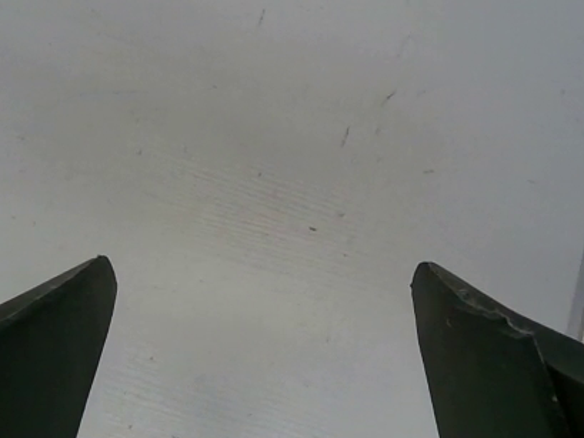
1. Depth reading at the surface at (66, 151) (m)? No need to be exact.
roughly 0.37 meters
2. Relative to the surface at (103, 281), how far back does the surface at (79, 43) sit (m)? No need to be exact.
roughly 0.24 meters
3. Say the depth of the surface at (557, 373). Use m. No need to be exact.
roughly 0.08 meters
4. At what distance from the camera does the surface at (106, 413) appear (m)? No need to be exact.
roughly 0.35 meters
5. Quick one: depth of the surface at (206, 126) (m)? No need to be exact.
roughly 0.38 meters
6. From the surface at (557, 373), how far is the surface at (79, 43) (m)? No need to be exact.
roughly 0.38 meters
